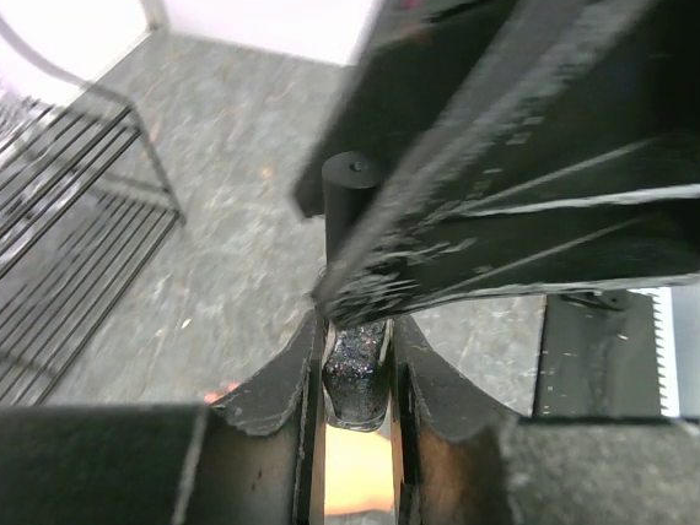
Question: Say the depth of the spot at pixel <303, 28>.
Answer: 80.1 cm

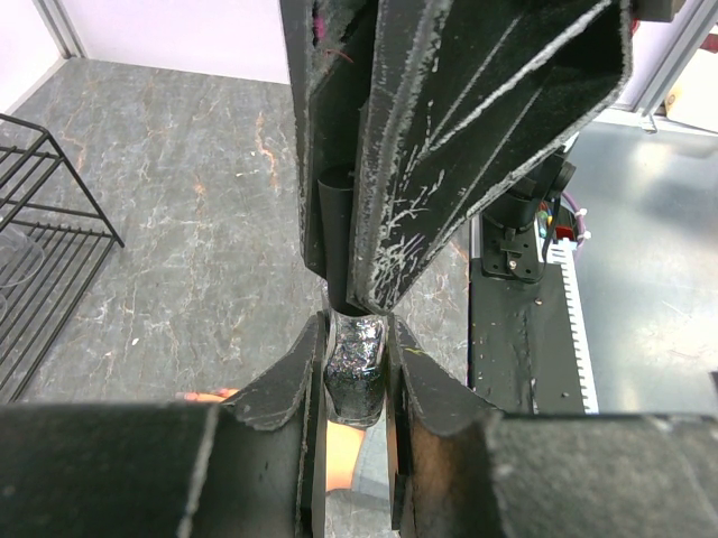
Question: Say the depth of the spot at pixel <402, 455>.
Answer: 7.6 cm

